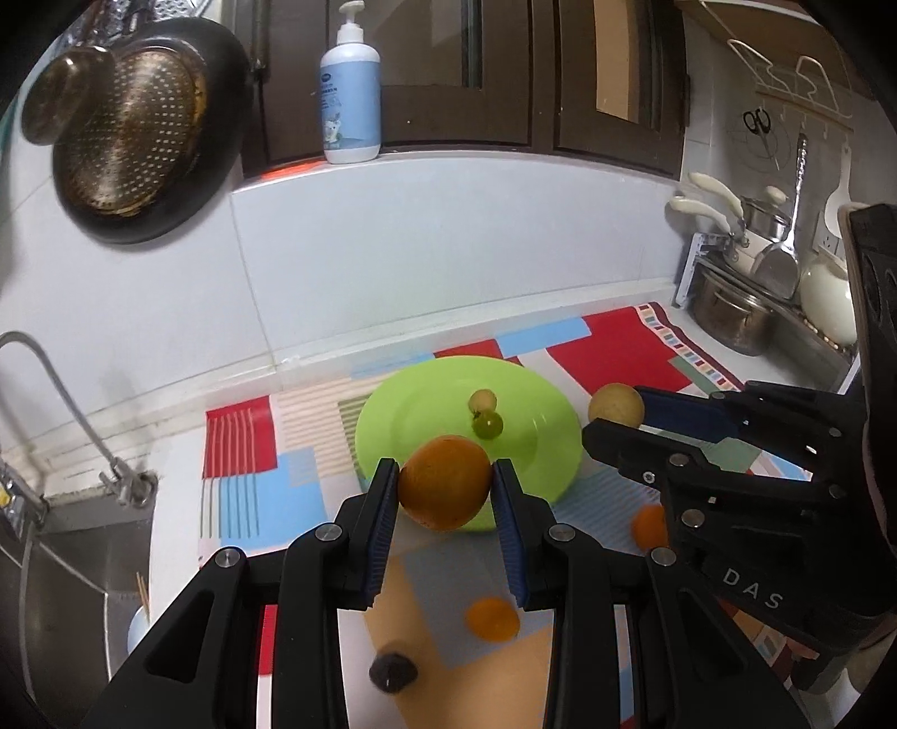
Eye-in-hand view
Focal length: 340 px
Would the lens need a longer focus distance for the orange fruit near (x=447, y=476) than for the green fruit near (x=487, y=421)?
no
Would the green fruit near (x=487, y=421) need a longer hook than the orange fruit near (x=447, y=476) to pull it in to the camera?
yes
